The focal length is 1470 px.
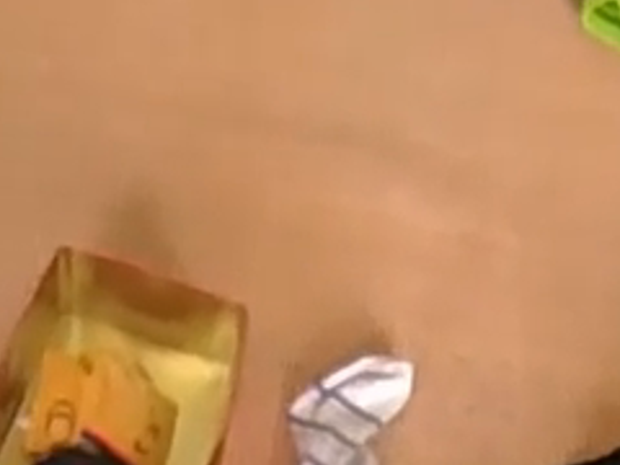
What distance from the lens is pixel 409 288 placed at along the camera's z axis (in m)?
0.988

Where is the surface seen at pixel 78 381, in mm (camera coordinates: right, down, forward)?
(-139, 89, 876)

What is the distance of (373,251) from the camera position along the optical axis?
99.1 cm

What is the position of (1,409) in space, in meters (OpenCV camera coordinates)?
(-0.186, 0.107, 0.875)

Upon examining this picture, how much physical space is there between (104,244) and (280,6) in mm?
241

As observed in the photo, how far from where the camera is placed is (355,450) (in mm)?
906

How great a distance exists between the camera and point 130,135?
1.018 metres

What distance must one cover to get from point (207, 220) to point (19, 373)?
0.159 m

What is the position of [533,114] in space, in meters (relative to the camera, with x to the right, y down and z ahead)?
(0.156, -0.082, 1.064)

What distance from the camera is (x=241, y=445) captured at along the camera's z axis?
91.1 cm

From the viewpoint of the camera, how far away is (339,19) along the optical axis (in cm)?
106.8

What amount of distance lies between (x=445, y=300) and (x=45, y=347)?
26.8cm

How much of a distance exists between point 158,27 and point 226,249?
0.195 metres

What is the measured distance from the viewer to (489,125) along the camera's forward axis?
1053 millimetres

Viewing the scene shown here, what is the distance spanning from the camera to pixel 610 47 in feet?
3.591

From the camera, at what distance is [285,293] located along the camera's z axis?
958mm
